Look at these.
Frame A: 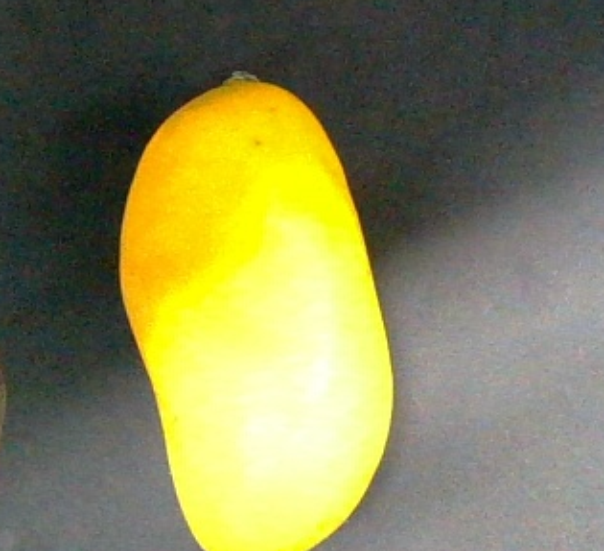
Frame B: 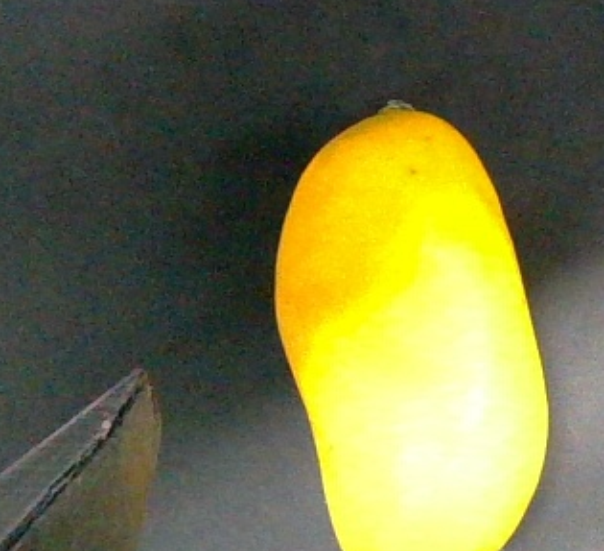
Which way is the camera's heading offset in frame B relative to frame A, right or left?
left

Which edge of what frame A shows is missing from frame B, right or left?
right

